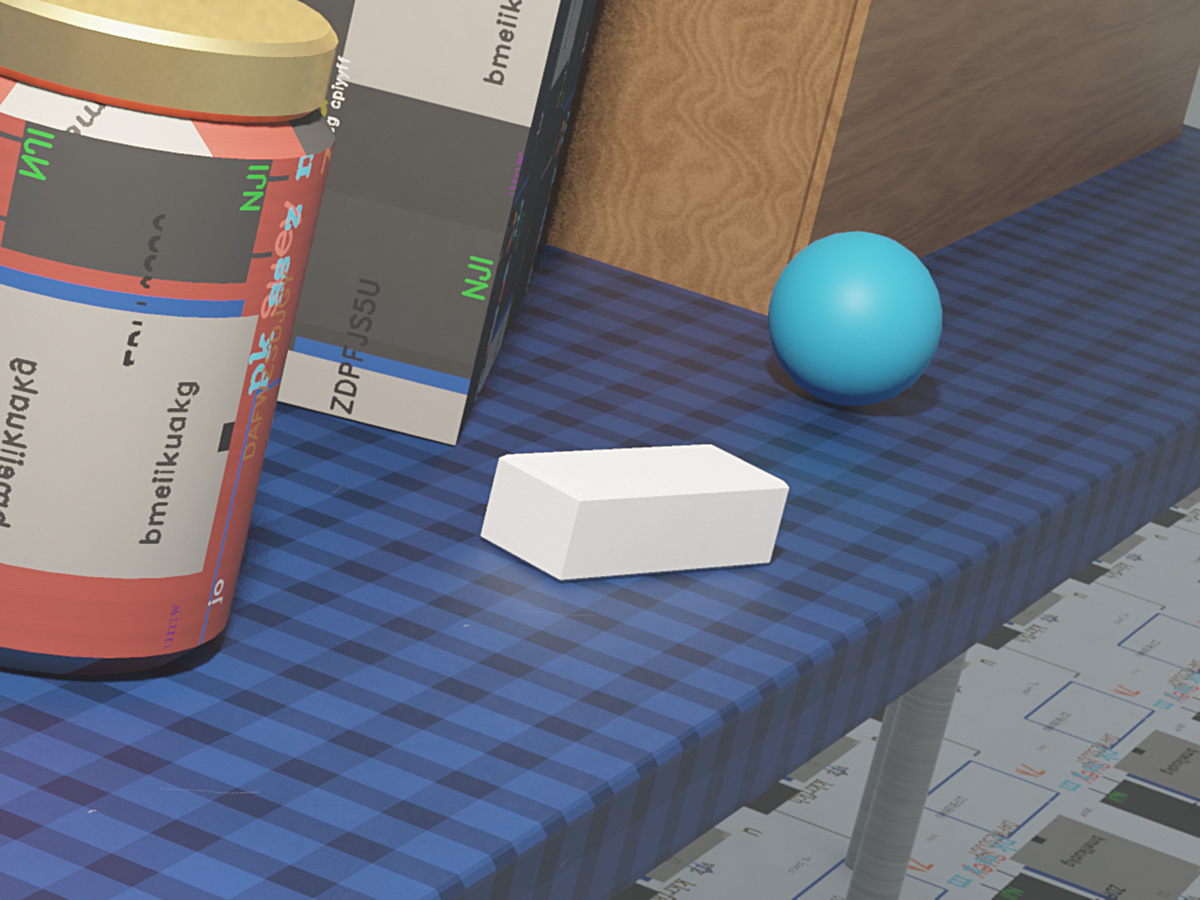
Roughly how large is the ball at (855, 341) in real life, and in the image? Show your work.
Real size ≈ 4.5 cm
Edges: (855, 232), (855, 405)
Size in pixels = 405 - 232 = 173 px
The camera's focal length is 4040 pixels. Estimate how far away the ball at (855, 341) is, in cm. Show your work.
Distance = focal length * real size / size in pixels = 4040 * 4.5 / 173 = 105.1 cm
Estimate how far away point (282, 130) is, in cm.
73.0
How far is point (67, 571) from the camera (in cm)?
73.1
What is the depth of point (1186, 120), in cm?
410.1
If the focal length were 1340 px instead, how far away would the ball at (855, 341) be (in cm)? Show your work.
Distance = focal length * real size / size in pixels = 1340 * 4.5 / 173 = 34.9 cm
